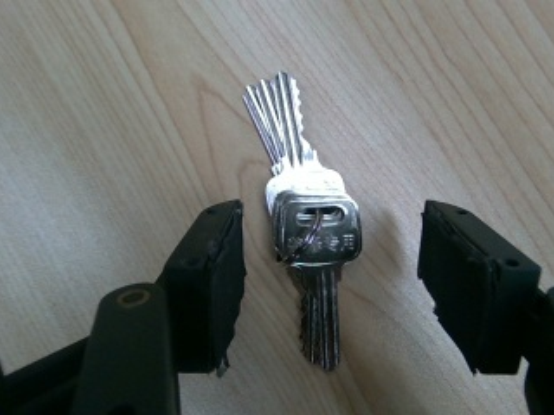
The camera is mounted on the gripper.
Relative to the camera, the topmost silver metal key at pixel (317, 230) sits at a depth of 10.9 centimetres.
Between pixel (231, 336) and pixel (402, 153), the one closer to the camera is pixel (231, 336).
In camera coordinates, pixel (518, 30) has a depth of 12.3 centimetres.
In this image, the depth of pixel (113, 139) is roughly 12.3 centimetres.
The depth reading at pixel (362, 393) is 11.5 centimetres.
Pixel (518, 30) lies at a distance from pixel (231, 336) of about 13.5 centimetres.
